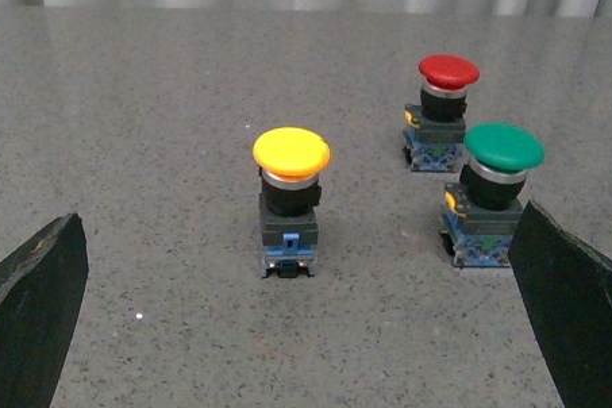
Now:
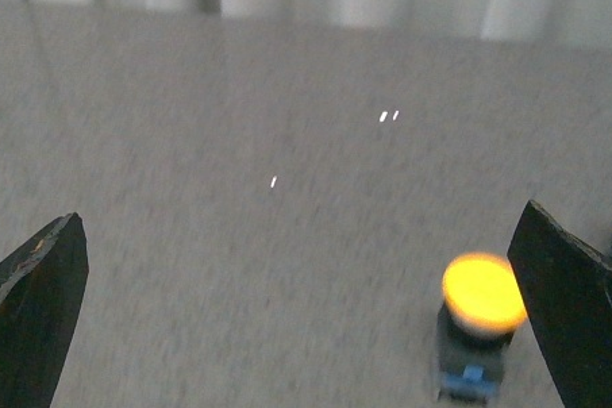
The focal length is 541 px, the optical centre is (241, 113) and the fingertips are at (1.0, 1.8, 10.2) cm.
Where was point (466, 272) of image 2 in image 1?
[274, 136]
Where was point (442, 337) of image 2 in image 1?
[262, 216]
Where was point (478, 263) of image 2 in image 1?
[285, 129]
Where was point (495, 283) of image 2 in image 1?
[300, 139]
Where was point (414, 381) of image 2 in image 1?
[244, 270]
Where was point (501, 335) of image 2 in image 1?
[310, 185]
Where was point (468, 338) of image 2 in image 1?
[281, 201]
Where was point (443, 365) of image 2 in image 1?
[264, 240]
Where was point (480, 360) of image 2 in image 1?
[295, 225]
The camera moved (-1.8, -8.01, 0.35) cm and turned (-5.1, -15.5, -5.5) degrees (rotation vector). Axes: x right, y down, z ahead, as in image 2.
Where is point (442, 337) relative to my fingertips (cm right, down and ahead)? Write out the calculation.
Same point in image 1: (262, 216)
Lens distortion: small
With the camera's turn undone = (262, 216) rotated by (5.1, 15.5, 5.5) degrees = (404, 179)
Disparity in y = 179 - 337 = -158 px
Pixels from centre = 179 - 113 = 66 px
Depth = (focal length * move down - pixels from centre * move ahead) / disparity = (541 * (-8.01) - 66 * 0.35) / (-158) = (-4333.41 - 23.1) / (-158) = -4356.51 / (-158) = 27.6 cm
Right of the camera = (x - centre x) * depth / focal length = (442 - 241) * 27.6 / 541 = 10.3 cm
Down from the camera = (y - centre y) * depth / focal length = (337 - 113) * 27.6 / 541 = 11.4 cm
From the fingertips = (right, down, depth) - fingertips = (10.3, 11.4, 27.6) - (1.0, 1.8, 10.2) = (9.3, 9.6, 17.4) cm
If I closed now, would that point be between the fingertips? no
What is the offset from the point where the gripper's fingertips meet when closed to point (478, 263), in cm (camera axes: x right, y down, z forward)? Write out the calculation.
Same point in image 1: (285, 129)
Lens distortion: small
With the camera's turn undone = (285, 129) rotated by (5.1, 15.5, 5.5) degrees = (440, 92)
Disparity in y = 92 - 263 = -171 px
Pixels from centre = 92 - 113 = -21 px
Depth = (focal length * move down - pixels from centre * move ahead) / disparity = (541 * (-8.01) - (-21) * 0.35) / (-171) = (-4333.41 - (-7.35)) / (-171) = -4326.06 / (-171) = 25.3 cm
Right of the camera = (x - centre x) * depth / focal length = (478 - 241) * 25.3 / 541 = 11.1 cm
Down from the camera = (y - centre y) * depth / focal length = (263 - 113) * 25.3 / 541 = 7.0 cm
From the fingertips = (right, down, depth) - fingertips = (11.1, 7.0, 25.3) - (1.0, 1.8, 10.2) = (10.1, 5.2, 15.1) cm
If I closed now, would that point be between the fingertips? no
